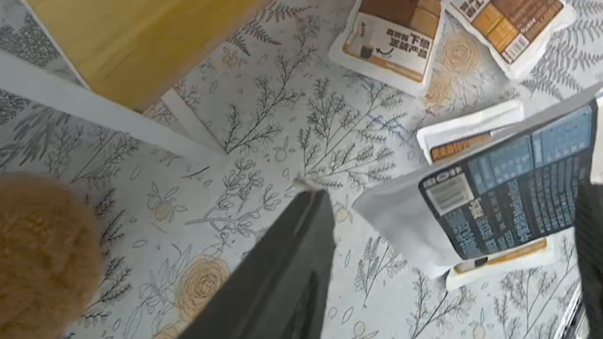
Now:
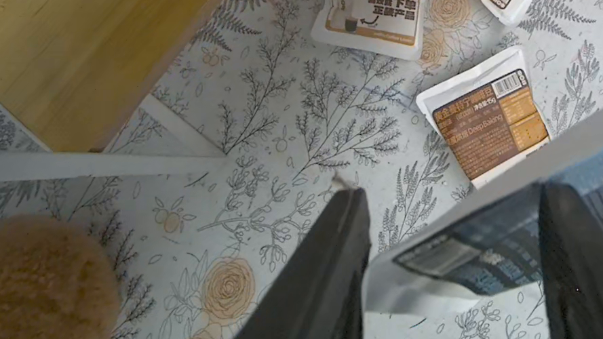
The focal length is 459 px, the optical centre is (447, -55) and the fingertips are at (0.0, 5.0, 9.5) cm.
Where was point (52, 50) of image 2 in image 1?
[118, 14]
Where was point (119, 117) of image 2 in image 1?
[162, 86]
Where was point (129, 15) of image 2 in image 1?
out of view
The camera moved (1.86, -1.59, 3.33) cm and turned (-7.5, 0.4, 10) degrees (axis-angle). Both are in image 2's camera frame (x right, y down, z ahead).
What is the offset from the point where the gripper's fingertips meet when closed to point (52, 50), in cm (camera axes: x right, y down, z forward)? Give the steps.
Same point in image 1: (118, 14)
Lens distortion: small
Without the rotation = (118, 14) rotated by (7.5, -0.4, -10) degrees = (131, 9)
Disparity in x = 131 - 52 = 79 px
Pixels from centre = 131 - 447 = -316 px
Depth = (focal length * move right - pixels from centre * move ahead) / disparity = (459 * 1.86 - (-316) * 3.33) / 79 = (853.74 - (-1052.28)) / 79 = 1906.02 / 79 = 24.1 cm
Right of the camera ~ -20.8 cm
Down from the camera ~ 5.1 cm
From the fingertips = (right, down, depth) - fingertips = (-20.8, 5.1, 24.1) - (0.0, 5.0, 9.5) = (-20.8, 0.1, 14.6) cm
Between the fingers? no
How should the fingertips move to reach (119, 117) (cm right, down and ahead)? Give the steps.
Same point in image 1: (162, 86)
Lens distortion: small
Without the rotation = (162, 86) rotated by (7.5, -0.4, -10) degrees = (191, 69)
Disparity in x = 191 - 119 = 72 px
Pixels from centre = 191 - 447 = -256 px
Depth = (focal length * move right - pixels from centre * move ahead) / disparity = (459 * 1.86 - (-256) * 3.33) / 72 = (853.74 - (-852.48)) / 72 = 1706.22 / 72 = 23.7 cm
Right of the camera ~ -17.0 cm
Down from the camera ~ 8.3 cm
From the fingertips = (right, down, depth) - fingertips = (-17.0, 8.3, 23.7) - (0.0, 5.0, 9.5) = (-17.0, 3.3, 14.2) cm
Between the fingers? no
